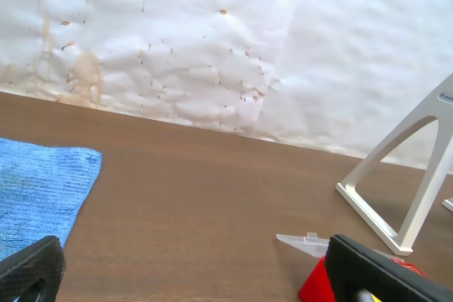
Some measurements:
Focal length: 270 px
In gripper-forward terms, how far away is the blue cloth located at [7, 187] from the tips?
188 millimeters forward.
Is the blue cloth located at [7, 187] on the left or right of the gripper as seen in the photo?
Left, as far as I can tell.
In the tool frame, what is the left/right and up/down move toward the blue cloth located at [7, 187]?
Go 231 millimeters left and 110 millimeters down.
